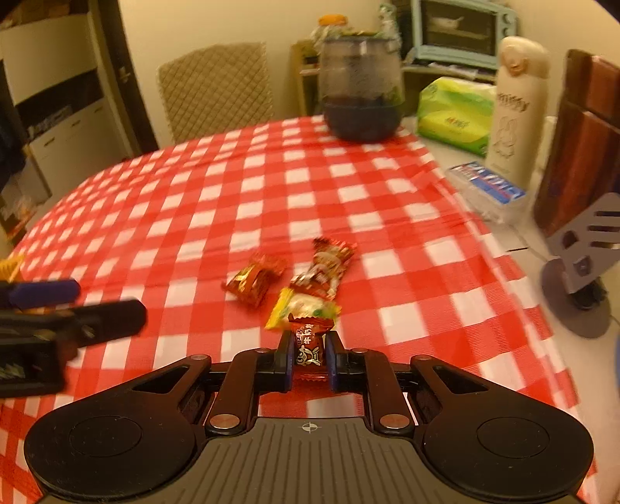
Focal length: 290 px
- how far away is the small red wrapped candy at (309, 346) from the spot at (115, 250)
Report lengths in centimeters. Answer in JSON.
- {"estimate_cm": 28}
- Could you check if the small red wrapped candy at (309, 346) is closer to the camera than 20 cm? Answer in JSON.
- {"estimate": true}
- From this vantage point, how far off is the spot at (429, 223), in centimeters? Answer in JSON.
- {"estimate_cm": 25}
- Who's closer to the camera, the spot at (115, 250) or the spot at (85, 332)? Answer in JSON.
- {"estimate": "spot at (85, 332)"}
- camera to the spot at (272, 271) distance pls
Report lengths in centimeters. Answer in JSON.
- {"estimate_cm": 22}
- how far is the spot at (272, 271) from the spot at (429, 223) in real life
Report lengths in centimeters. Answer in JSON.
- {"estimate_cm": 15}
